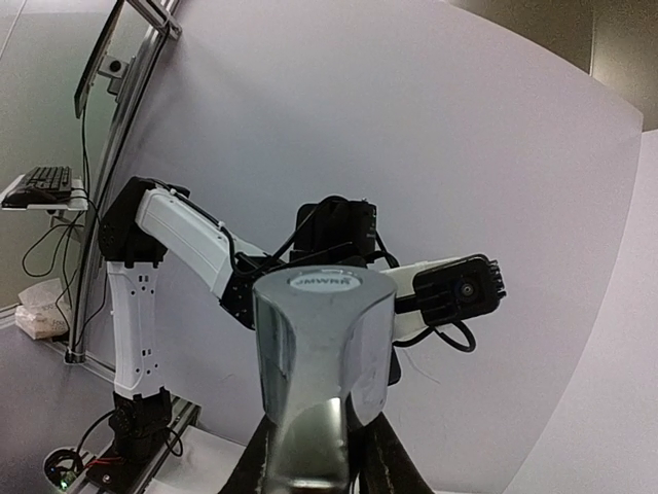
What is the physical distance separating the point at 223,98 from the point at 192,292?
14.26 inches

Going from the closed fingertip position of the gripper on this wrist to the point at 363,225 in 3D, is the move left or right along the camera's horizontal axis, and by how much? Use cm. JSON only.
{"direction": "right", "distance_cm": 3.3}

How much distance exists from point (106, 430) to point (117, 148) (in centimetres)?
51.9

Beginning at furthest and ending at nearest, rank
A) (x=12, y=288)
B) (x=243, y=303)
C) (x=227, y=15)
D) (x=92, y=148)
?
(x=12, y=288) > (x=92, y=148) > (x=227, y=15) > (x=243, y=303)

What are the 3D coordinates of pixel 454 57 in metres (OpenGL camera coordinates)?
(0.247, 0.353, -0.563)

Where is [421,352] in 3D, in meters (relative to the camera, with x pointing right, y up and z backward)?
(0.183, -0.193, -0.618)

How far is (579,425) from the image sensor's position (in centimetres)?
52.9

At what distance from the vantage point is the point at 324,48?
573 mm

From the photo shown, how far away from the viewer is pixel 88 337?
0.658m

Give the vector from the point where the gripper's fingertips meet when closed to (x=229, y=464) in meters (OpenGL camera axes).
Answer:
(-0.172, -0.349, -0.463)

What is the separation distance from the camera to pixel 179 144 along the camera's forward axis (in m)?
0.602

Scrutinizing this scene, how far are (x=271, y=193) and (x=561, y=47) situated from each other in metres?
1.090

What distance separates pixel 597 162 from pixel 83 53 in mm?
1562

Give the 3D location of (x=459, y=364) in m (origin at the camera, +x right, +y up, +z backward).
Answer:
(0.262, -0.223, -0.617)

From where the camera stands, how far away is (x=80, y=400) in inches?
20.88

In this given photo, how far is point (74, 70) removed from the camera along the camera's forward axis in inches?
37.30

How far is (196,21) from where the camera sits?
576 millimetres

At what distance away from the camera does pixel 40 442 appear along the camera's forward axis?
1.272ft

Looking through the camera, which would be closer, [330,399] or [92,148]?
[330,399]

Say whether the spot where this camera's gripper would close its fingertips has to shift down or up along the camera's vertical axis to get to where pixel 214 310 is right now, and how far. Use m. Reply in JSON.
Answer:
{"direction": "down", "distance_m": 0.064}

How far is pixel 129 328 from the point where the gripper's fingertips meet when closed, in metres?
0.421

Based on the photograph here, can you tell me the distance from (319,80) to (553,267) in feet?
1.860

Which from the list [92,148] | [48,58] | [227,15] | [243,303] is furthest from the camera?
[48,58]

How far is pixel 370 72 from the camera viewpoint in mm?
574

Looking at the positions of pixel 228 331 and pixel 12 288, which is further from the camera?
pixel 12 288

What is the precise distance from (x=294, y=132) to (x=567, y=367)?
74.2 cm
